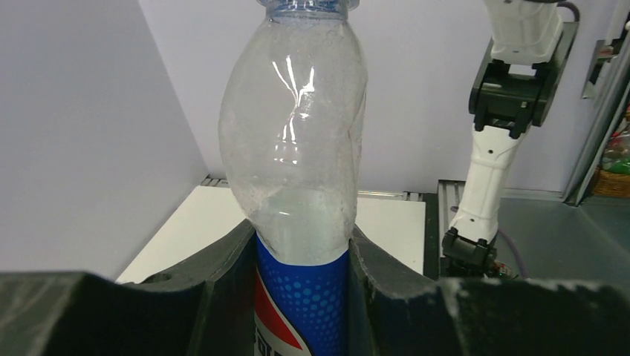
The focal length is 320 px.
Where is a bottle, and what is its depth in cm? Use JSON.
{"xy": [294, 99], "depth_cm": 8.6}
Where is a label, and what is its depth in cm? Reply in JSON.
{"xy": [300, 291], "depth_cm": 9.1}
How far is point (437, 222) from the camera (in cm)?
76.7
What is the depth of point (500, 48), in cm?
37.9
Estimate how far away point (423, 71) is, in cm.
69.9
